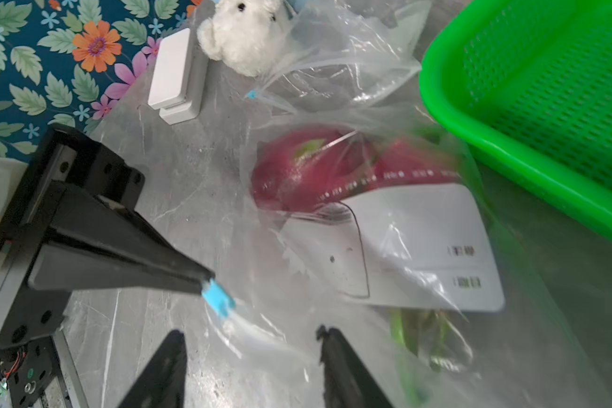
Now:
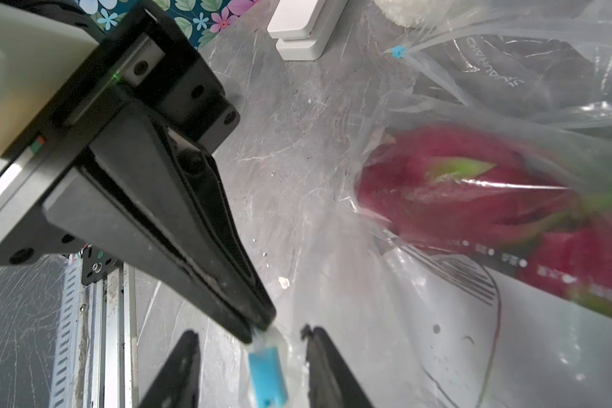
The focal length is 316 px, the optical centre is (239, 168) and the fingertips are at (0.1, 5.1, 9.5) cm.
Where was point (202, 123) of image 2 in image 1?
[119, 188]
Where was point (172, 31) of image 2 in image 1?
[77, 135]
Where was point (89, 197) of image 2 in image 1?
[62, 258]
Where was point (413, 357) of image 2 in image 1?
[325, 285]
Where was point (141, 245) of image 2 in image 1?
[109, 269]
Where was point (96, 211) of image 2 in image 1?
[70, 264]
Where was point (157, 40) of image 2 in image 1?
[69, 145]
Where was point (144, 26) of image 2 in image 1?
[57, 139]
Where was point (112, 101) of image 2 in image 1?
[54, 193]
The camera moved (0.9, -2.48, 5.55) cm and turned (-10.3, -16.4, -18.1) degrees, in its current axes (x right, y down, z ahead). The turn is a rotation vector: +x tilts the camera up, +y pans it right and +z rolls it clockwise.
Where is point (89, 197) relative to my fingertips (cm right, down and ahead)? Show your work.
In image 1: (62, 258)
Lens distortion: small
With the camera's turn undone = (62, 258) rotated by (10.3, 16.4, 18.1) degrees = (160, 155)
Disparity in x = 160 - 89 = 71 px
Pixels from centre = 160 - 239 = -79 px
Depth = (focal length * move right - pixels from centre * move ahead) / disparity = (316 * 0.9 - (-79) * 5.55) / 71 = (284.4 - (-438.45)) / 71 = 722.85 / 71 = 10.2 cm
Right of the camera = (x - centre x) * depth / focal length = (89 - 239) * 10.2 / 316 = -4.8 cm
Down from the camera = (y - centre y) * depth / focal length = (197 - 168) * 10.2 / 316 = 0.9 cm
Offset = (right, down, depth) - fingertips = (-4.8, 0.9, 10.2) - (0.1, 5.1, 9.5) = (-4.9, -4.2, 0.7) cm
Between the fingers? no
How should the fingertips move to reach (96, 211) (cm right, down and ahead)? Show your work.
In image 1: (70, 264)
Lens distortion: small
With the camera's turn undone = (70, 264) rotated by (10.3, 16.4, 18.1) degrees = (165, 162)
Disparity in x = 165 - 96 = 69 px
Pixels from centre = 165 - 239 = -74 px
Depth = (focal length * move right - pixels from centre * move ahead) / disparity = (316 * 0.9 - (-74) * 5.55) / 69 = (284.4 - (-410.7)) / 69 = 695.1 / 69 = 10.1 cm
Right of the camera = (x - centre x) * depth / focal length = (96 - 239) * 10.1 / 316 = -4.6 cm
Down from the camera = (y - centre y) * depth / focal length = (211 - 168) * 10.1 / 316 = 1.4 cm
Offset = (right, down, depth) - fingertips = (-4.6, 1.4, 10.1) - (0.1, 5.1, 9.5) = (-4.7, -3.7, 0.6) cm
Between the fingers? no
